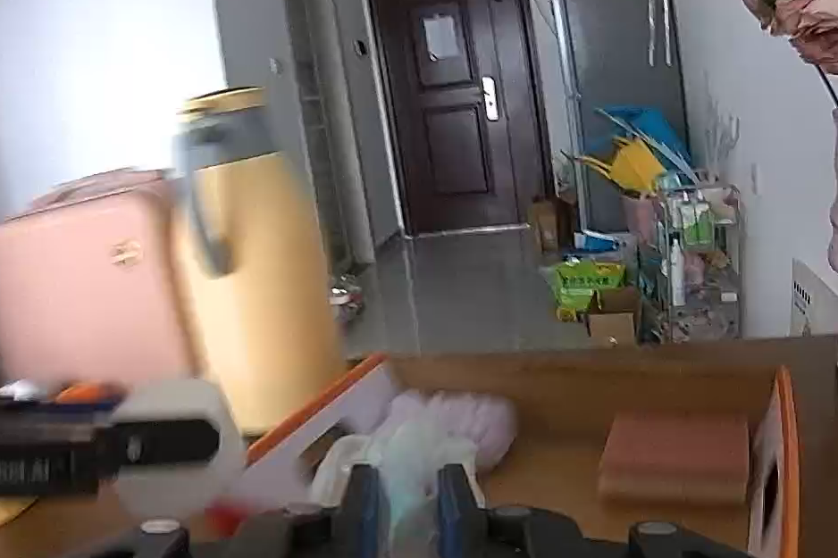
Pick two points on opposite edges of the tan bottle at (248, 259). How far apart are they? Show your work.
Actual span ≈ 13.3 cm
Edges: (179, 275), (321, 243)
Apparent span = √((321 - 179)² + (275 - 243)²) = 146 px
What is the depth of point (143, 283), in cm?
63.0
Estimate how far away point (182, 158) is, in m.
0.497
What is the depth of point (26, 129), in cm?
300.9
